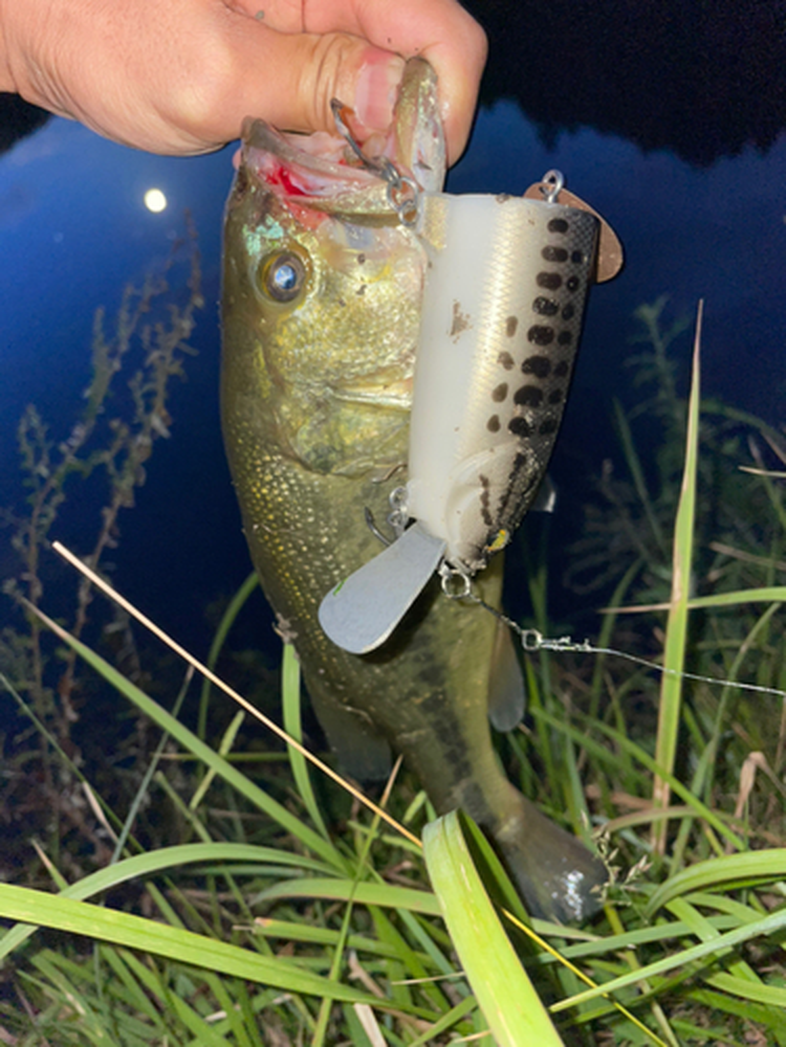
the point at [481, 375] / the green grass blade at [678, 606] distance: 16.1 centimetres.
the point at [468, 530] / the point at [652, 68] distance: 36.8 centimetres.
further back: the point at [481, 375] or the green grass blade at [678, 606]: The green grass blade at [678, 606].
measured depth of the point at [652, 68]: 52.9 centimetres.
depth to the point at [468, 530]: 35.3 centimetres.
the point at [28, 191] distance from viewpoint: 53.8 centimetres.
